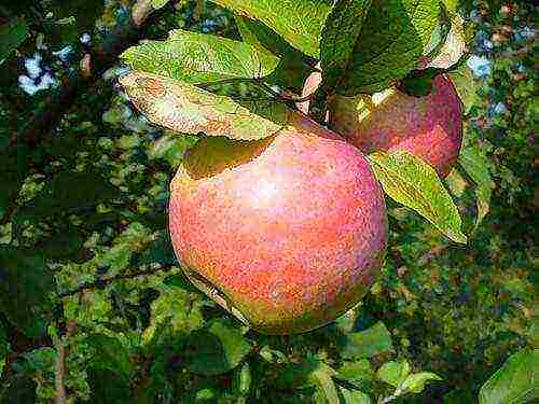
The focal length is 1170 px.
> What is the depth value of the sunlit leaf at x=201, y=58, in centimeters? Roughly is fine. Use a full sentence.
The estimated depth of the sunlit leaf at x=201, y=58 from the camera is 41 cm.
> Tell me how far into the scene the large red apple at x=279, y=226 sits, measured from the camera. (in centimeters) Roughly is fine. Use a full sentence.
The large red apple at x=279, y=226 has a depth from the camera of 40 cm.
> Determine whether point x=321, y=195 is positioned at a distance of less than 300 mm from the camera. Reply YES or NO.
NO
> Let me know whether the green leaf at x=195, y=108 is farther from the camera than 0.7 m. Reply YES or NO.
NO
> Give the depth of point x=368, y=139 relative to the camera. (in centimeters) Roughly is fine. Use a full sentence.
The camera sees point x=368, y=139 at a depth of 45 cm.
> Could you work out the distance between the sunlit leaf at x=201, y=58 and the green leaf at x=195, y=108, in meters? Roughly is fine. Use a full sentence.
The direct distance between the sunlit leaf at x=201, y=58 and the green leaf at x=195, y=108 works out to 0.03 m.
